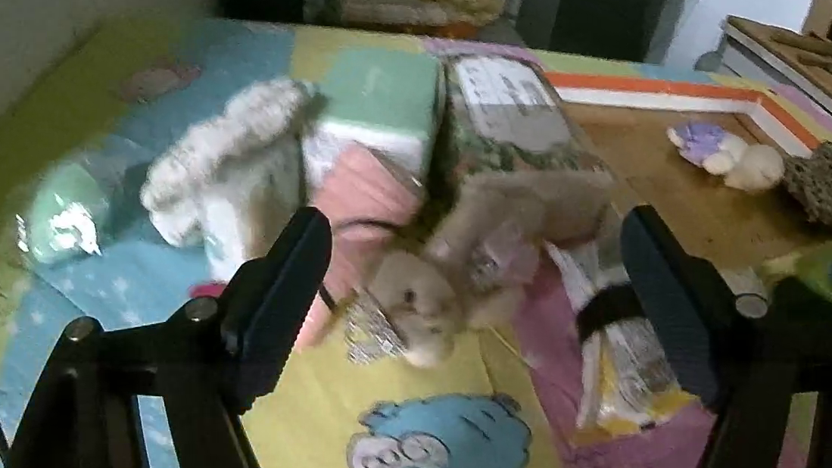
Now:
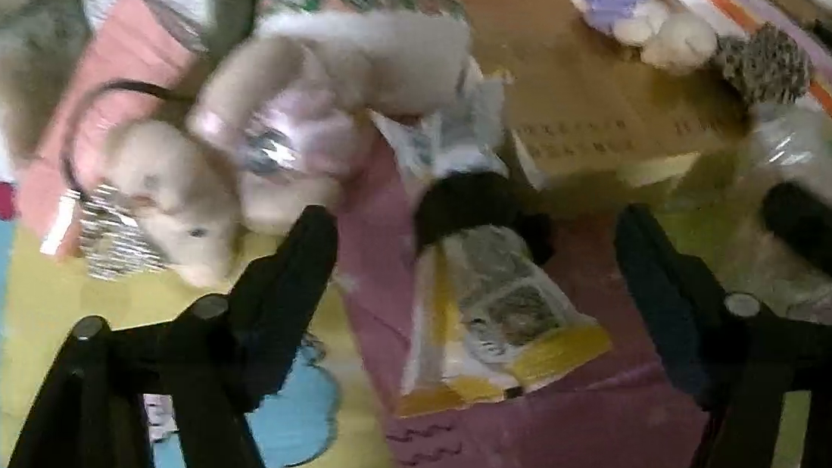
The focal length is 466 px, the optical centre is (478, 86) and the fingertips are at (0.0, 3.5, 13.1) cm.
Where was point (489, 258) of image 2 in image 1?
[638, 338]
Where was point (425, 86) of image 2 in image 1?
[576, 219]
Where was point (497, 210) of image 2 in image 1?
[644, 307]
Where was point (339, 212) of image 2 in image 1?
[524, 311]
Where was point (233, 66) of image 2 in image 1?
[460, 211]
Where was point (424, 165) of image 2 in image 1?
[588, 280]
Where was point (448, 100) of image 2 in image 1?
[592, 230]
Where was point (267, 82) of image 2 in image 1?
[486, 224]
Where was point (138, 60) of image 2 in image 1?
[376, 202]
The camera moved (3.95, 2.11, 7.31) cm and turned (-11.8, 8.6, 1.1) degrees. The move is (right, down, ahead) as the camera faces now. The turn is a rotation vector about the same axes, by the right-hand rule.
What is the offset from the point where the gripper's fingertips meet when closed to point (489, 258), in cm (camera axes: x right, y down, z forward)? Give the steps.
Same point in image 1: (638, 338)
Lens distortion: too large to triangulate
Estimated depth ≈ 11.9 cm
Right of the camera ≈ 0.3 cm
Down from the camera ≈ 4.6 cm
From the fingertips = (right, down, depth) - fingertips = (0.3, 4.6, 11.9) - (0.0, 3.5, 13.1) = (0.3, 1.1, -1.2) cm
Would closing now pinch that exact spot? yes
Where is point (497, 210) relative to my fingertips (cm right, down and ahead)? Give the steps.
Same point in image 1: (644, 307)
Lens distortion: too large to triangulate
Estimated depth ≈ 13.0 cm
Right of the camera = (x - centre x) × depth / focal length = (497 - 478) × 13.0 / 466 = 0.5 cm
Down from the camera = (y - centre y) × depth / focal length = (210 - 86) × 13.0 / 466 = 3.5 cm
From the fingertips = (right, down, depth) - fingertips = (0.5, 3.5, 13.0) - (0.0, 3.5, 13.1) = (0.5, 0.0, -0.1) cm
Would closing now pinch that exact spot? yes
